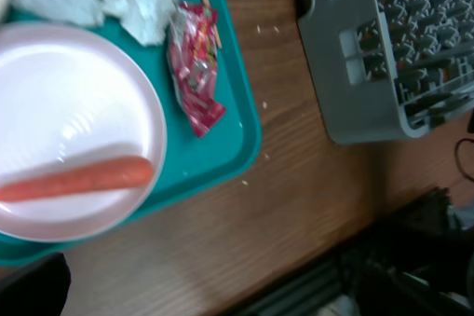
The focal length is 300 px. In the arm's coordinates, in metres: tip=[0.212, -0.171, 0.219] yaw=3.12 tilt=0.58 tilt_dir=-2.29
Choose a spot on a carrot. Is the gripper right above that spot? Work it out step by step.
Carrot: at (126, 171)
Where the gripper would land: (125, 192)
Gap right in the picture ≈ -0.002 m
Gap up in the picture ≈ 0.021 m
Picture right, in the arm's axes = (cos(yaw), sin(yaw)) = (cos(3.12), sin(3.12)) = (-1.000, 0.022)
Picture up, in the arm's axes = (-sin(yaw), cos(yaw)) = (-0.022, -1.000)
Move = gap right × picture right + gap up × picture up = -0.002 × (-1.000, 0.022) + 0.021 × (-0.022, -1.000) = (0.002, -0.021) m
Goal = tip + move = (0.212, -0.171) + (0.002, -0.021) = (0.214, -0.192) m
Length of the move = √(0.002² + (-0.021)²) = 0.021 m
Lined up (within 0.02 m)? 0.021 ≥ 0.02, so no
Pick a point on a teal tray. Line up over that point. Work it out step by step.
Teal tray: at (209, 159)
Where the gripper would land: (125, 192)
Gap right in the picture ≈ 0.089 m
Gap up in the picture ≈ 0.032 m
Picture right, in the arm's axes = (cos(yaw), sin(yaw)) = (cos(3.12), sin(3.12)) = (-1.000, 0.022)
Picture up, in the arm's axes = (-sin(yaw), cos(yaw)) = (-0.022, -1.000)
Move = gap right × picture right + gap up × picture up = 0.089 × (-1.000, 0.022) + 0.032 × (-0.022, -1.000) = (-0.090, -0.030) m
Goal = tip + move = (0.212, -0.171) + (-0.090, -0.030) = (0.122, -0.201) m
Length of the move = √((-0.090)² + (-0.030)²) = 0.095 m
Lined up before the move (within 0.02 m)? 0.095 ≥ 0.02, so no
